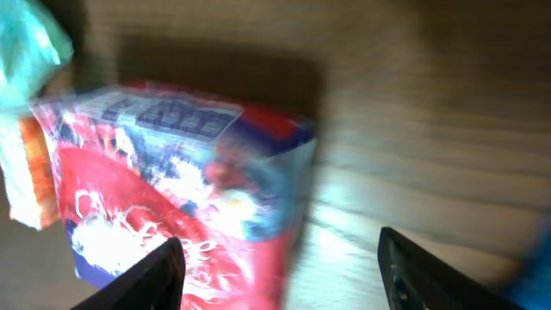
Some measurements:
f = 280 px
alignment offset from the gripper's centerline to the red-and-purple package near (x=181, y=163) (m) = left: 0.036 and up: 0.022
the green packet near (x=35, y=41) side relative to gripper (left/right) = left
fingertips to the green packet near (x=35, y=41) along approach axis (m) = 0.090
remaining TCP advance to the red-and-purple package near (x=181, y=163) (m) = 0.026
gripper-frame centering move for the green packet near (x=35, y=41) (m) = left: 0.130 and up: 0.064
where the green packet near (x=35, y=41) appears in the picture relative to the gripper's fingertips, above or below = above
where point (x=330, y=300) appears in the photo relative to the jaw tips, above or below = below
